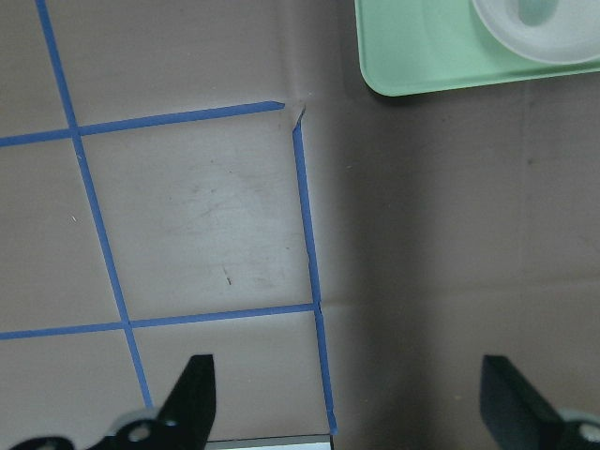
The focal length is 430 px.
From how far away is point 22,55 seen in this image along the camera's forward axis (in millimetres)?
453

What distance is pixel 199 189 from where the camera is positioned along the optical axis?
0.488 meters

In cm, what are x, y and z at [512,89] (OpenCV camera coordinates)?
(21.6, -14.0, 45.0)

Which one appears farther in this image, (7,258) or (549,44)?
(7,258)

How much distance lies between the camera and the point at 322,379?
554 mm

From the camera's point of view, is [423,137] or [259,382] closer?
[423,137]

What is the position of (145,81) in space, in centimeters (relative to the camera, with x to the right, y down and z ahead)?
(-16.7, -15.1, 45.7)

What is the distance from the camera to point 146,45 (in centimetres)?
44.7

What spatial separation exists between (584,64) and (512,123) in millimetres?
88

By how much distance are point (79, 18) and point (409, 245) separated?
16.79 inches

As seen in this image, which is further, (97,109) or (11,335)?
(11,335)

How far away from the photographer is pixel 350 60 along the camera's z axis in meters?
0.446

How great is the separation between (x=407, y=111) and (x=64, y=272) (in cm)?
44.1

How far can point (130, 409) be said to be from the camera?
57.7cm

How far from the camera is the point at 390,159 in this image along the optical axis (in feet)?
1.553

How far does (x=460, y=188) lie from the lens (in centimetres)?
48.0

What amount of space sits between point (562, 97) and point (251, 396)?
0.504 metres

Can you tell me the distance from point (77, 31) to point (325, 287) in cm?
38.5

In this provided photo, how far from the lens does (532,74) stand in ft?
1.452

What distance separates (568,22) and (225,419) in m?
0.607

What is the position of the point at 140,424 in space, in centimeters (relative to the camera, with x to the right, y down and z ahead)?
(-4.0, 4.8, 10.5)
